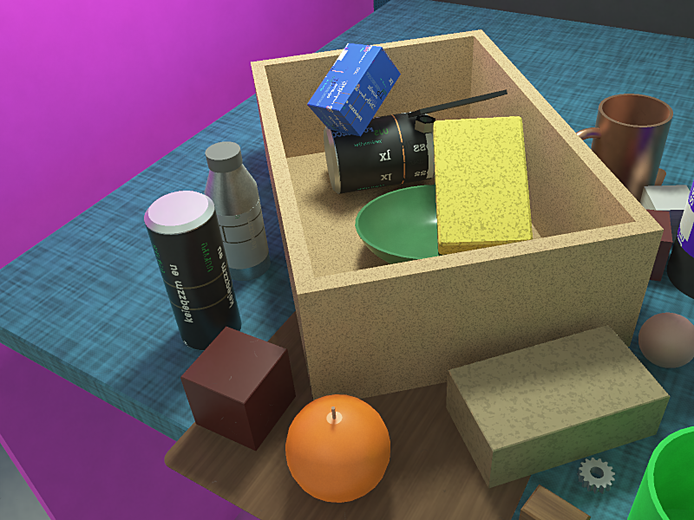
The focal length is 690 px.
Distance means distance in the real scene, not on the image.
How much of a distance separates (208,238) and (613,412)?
31.1 centimetres

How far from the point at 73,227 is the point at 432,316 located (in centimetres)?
43.7

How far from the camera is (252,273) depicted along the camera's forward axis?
64.9 cm

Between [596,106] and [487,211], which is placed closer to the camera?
[487,211]

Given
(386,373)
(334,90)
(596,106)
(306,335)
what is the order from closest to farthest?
(306,335), (386,373), (334,90), (596,106)

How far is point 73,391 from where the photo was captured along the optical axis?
35.96 inches

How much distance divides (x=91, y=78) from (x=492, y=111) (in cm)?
45.5

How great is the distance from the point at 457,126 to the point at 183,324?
0.280m

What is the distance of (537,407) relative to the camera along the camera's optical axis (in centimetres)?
46.5

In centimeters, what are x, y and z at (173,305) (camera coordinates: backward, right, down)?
(-55.7, -14.0, 3.7)

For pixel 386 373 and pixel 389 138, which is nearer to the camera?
pixel 386 373

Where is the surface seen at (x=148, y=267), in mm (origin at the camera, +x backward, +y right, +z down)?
(-677, -195, 7)

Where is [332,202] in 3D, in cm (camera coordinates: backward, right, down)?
(-73.6, -1.5, -6.2)

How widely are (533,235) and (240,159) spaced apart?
292mm

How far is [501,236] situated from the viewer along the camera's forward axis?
538 millimetres

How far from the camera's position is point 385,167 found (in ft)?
2.317

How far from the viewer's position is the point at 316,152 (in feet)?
2.668

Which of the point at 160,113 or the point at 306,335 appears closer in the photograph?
the point at 306,335

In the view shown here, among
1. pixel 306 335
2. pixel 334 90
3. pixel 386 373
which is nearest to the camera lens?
pixel 306 335

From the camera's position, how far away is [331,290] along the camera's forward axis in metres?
0.459

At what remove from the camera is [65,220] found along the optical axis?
818 millimetres

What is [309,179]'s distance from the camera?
0.772 metres

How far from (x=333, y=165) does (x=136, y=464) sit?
2.119 ft
